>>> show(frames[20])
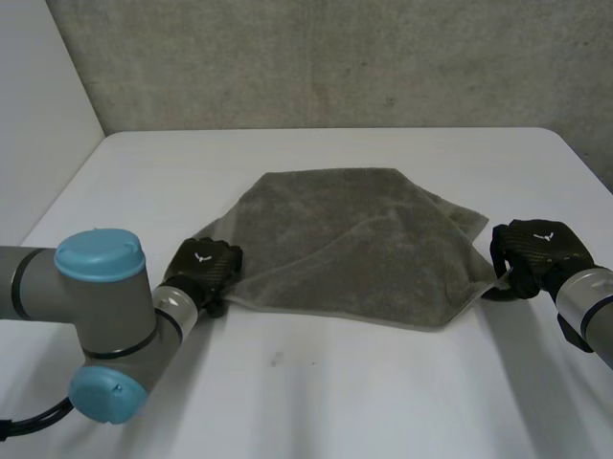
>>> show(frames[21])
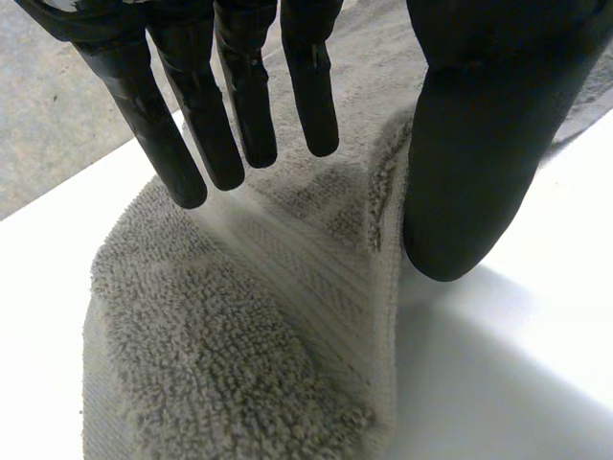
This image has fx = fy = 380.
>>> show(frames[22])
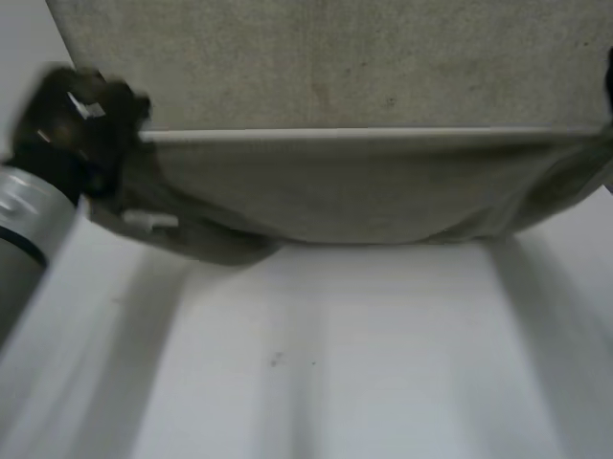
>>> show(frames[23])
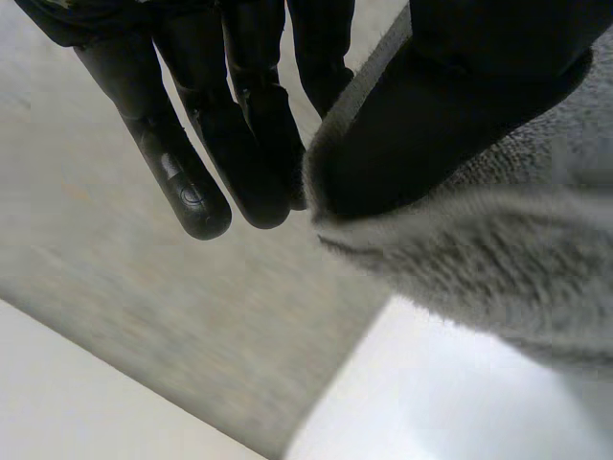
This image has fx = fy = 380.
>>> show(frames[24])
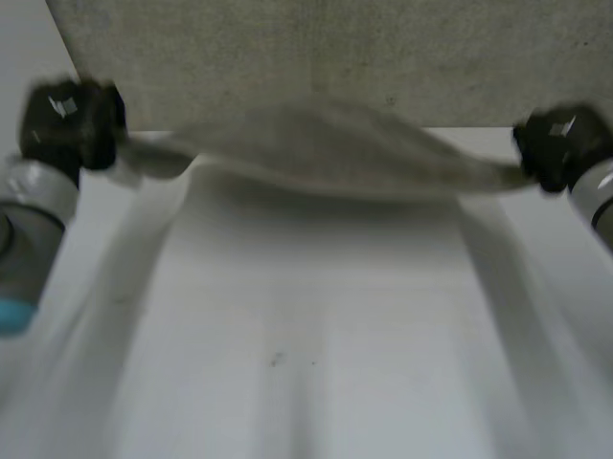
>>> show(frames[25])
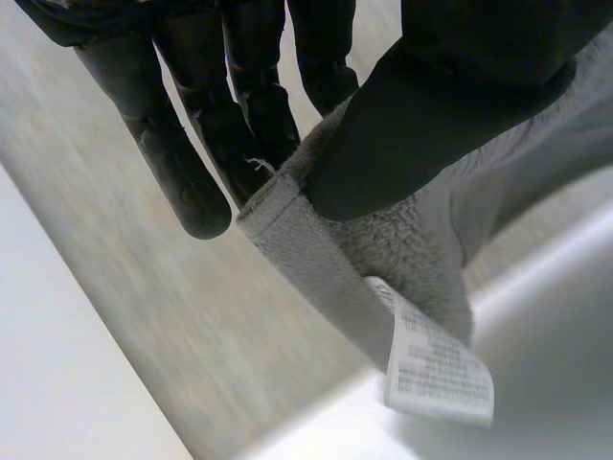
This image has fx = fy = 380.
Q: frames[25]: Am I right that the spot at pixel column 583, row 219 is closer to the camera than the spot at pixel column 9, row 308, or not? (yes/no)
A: no
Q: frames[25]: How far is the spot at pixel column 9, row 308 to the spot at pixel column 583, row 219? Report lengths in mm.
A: The distance from the spot at pixel column 9, row 308 to the spot at pixel column 583, row 219 is 884 mm.
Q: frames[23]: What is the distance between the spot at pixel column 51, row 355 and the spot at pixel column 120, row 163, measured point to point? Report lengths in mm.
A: The spot at pixel column 120, row 163 lies at a distance from the spot at pixel column 51, row 355 of about 332 mm.
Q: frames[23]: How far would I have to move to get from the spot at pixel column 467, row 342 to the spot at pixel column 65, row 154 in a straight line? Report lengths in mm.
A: A straight line from the spot at pixel column 467, row 342 to the spot at pixel column 65, row 154 would be 697 mm long.
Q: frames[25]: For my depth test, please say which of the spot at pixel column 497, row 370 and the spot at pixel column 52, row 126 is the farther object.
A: Of the spot at pixel column 497, row 370 and the spot at pixel column 52, row 126, the more remote from the camera is the spot at pixel column 52, row 126.
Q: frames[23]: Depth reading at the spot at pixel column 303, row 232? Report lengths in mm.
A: In camera coordinates, the spot at pixel column 303, row 232 has a depth of 725 mm.
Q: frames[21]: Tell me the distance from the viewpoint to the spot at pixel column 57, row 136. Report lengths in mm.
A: In camera coordinates, the spot at pixel column 57, row 136 has a depth of 545 mm.
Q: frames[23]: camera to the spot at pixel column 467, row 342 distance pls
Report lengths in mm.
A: From the lens, the spot at pixel column 467, row 342 is about 488 mm away.
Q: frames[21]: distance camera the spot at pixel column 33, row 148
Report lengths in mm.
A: The spot at pixel column 33, row 148 is at a depth of 535 mm.
